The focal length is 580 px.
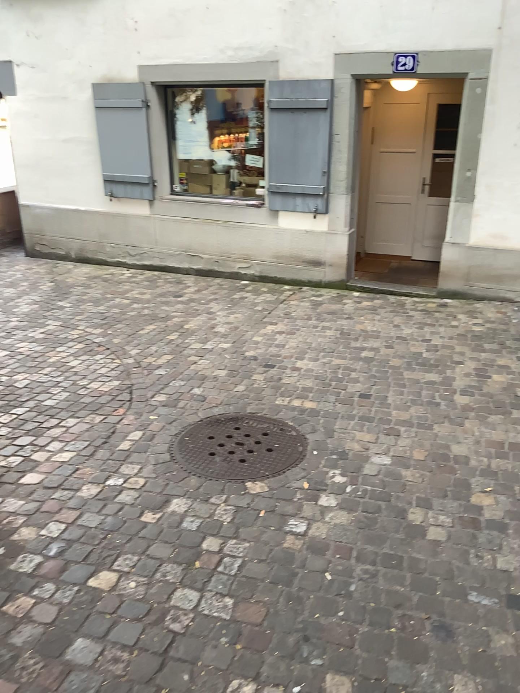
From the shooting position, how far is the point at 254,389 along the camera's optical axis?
149 inches

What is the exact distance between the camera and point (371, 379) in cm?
387

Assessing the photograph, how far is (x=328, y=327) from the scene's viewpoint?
491 cm

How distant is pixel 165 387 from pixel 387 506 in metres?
1.83

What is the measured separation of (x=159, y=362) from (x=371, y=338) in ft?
5.49

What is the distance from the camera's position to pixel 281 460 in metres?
2.95

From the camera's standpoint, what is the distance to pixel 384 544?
7.53 feet

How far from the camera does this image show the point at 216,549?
229cm

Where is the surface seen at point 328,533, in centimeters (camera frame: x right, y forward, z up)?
(28, 237, -80)

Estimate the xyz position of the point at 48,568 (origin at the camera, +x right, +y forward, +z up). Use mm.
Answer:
(-805, 2207, -880)

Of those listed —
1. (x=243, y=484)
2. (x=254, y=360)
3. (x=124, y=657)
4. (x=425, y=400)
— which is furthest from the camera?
(x=254, y=360)

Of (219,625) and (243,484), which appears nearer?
(219,625)

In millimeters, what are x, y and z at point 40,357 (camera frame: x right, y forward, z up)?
(-1723, 4547, -146)

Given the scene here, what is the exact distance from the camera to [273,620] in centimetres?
194

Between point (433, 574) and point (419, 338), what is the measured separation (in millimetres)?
2669

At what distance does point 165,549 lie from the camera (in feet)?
7.53

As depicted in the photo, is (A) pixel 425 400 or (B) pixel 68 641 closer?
(B) pixel 68 641

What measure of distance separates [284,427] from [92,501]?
1.14 meters

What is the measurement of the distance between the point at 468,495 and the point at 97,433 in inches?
78.6

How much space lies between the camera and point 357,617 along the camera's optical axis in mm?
1935

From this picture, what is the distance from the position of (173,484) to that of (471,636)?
1438mm

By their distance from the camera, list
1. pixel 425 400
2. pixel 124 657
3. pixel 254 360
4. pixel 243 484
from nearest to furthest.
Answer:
pixel 124 657 → pixel 243 484 → pixel 425 400 → pixel 254 360
